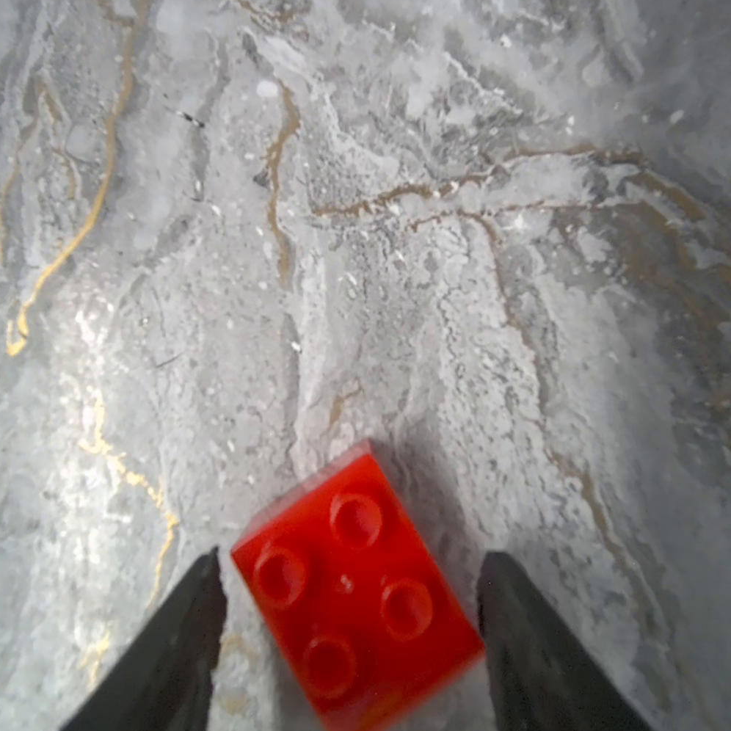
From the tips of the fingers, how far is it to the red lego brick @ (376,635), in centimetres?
The gap is 1.1 centimetres.

